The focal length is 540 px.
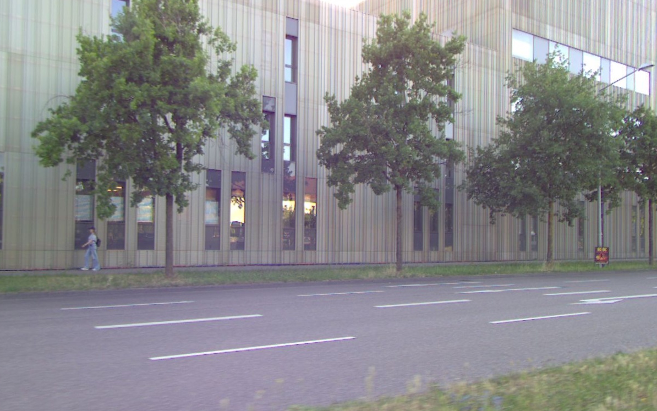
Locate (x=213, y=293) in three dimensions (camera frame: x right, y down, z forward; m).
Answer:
(-2.92, 2.15, 13.47)

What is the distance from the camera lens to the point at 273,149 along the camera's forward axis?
1074 inches

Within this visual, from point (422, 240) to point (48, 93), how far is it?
21855 mm

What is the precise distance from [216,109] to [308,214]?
1407cm

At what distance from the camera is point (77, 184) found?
21.9 metres

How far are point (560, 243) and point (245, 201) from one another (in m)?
25.9

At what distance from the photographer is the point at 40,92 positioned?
20847 millimetres

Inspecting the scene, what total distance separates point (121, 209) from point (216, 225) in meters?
4.47

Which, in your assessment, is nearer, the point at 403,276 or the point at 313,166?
the point at 403,276

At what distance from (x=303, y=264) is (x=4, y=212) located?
39.7 feet

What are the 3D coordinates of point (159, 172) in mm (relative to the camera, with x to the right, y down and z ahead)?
(-4990, -942, 15590)

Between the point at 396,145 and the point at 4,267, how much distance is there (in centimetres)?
1457

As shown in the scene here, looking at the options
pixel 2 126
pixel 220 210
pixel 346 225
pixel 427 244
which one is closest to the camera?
pixel 2 126

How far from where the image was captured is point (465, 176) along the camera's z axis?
29423mm

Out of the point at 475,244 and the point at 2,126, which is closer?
the point at 2,126

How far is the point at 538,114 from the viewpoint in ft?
84.5

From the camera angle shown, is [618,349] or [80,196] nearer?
[618,349]

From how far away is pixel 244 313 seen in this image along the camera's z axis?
9.75 meters

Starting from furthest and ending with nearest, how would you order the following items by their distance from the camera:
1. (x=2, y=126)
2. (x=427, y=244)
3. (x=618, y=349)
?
(x=427, y=244), (x=2, y=126), (x=618, y=349)

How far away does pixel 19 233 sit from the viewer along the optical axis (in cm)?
2020

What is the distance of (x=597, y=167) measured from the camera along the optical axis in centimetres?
3071

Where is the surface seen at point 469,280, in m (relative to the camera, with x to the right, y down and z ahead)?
(4.84, 2.49, 19.23)

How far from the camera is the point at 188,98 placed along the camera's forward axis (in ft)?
49.4
